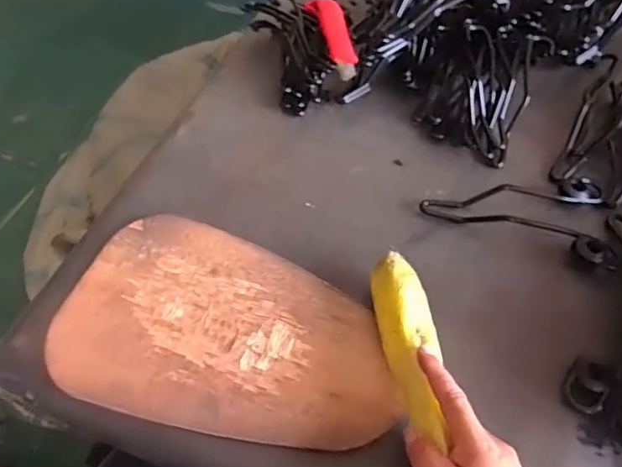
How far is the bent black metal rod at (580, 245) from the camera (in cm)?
58.9
